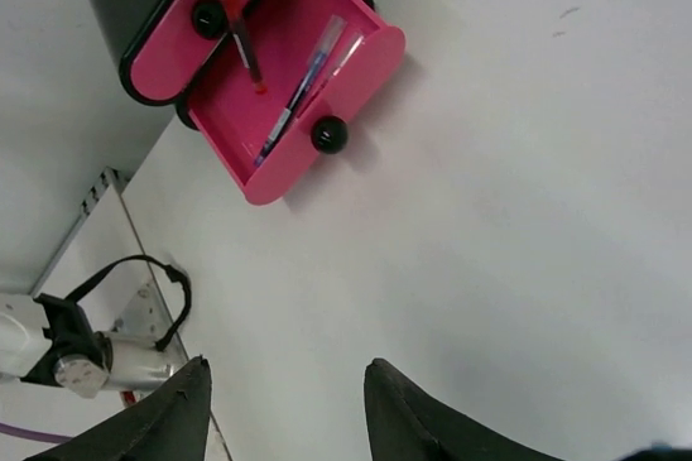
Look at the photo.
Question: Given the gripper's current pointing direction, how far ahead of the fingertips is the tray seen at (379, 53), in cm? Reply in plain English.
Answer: In the pointing direction, the distance still to close between the jaws and the tray seen at (379, 53) is 29.7 centimetres.

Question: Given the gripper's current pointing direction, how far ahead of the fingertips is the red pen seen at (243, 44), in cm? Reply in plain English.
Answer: In the pointing direction, the distance still to close between the jaws and the red pen seen at (243, 44) is 34.8 centimetres.

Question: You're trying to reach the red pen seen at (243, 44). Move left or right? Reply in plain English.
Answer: For alignment with the red pen seen at (243, 44), the direction of travel is left.

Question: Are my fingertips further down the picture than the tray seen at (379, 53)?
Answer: Yes.

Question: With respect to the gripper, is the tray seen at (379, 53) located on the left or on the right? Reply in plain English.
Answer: To reach the tray seen at (379, 53), the hand has to go right.

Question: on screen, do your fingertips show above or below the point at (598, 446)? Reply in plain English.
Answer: In the frame, the fingertips are above the point at (598, 446).

